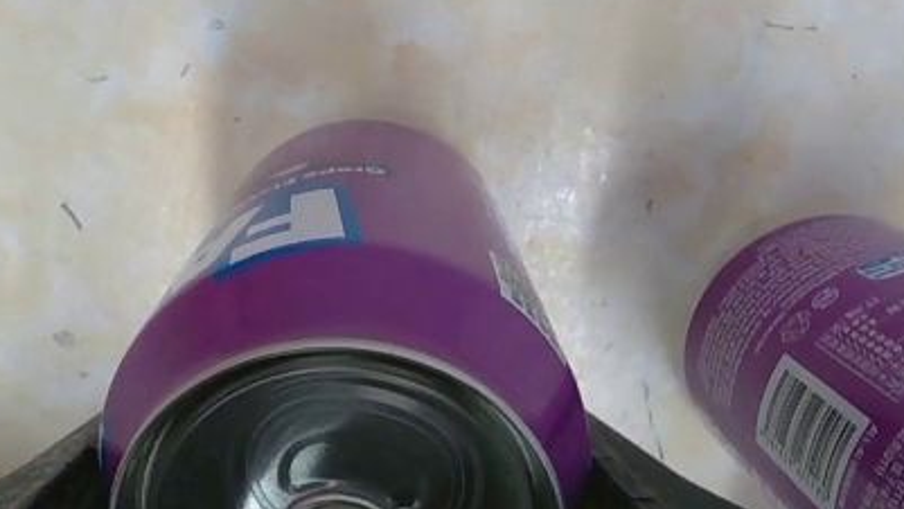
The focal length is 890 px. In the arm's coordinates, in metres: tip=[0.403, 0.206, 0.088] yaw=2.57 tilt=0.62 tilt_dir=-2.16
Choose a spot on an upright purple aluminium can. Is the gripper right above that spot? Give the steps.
Upright purple aluminium can: pixel (357, 264)
Spot straight below the gripper: (356, 424)
Error right in the image: about -0.001 m
Error up in the image: about 0.035 m
Image right, in the arm's axes = (cos(yaw), sin(yaw)) = (cos(2.57), sin(2.57)) = (-0.841, 0.541)
Image up, in the arm's axes = (-sin(yaw), cos(yaw)) = (-0.541, -0.841)
Move = error right * image right + error up * image up = -0.001 * (-0.841, 0.541) + 0.035 * (-0.541, -0.841) = (-0.018, -0.030) m
New position = tip + move = (0.403, 0.206) + (-0.018, -0.030) = (0.385, 0.176) m
Length of the move = sqrt((-0.018)^2 + (-0.030)^2) = 0.035 m
Lined up (within 0.02 m)? 0.035 >= 0.02, so no
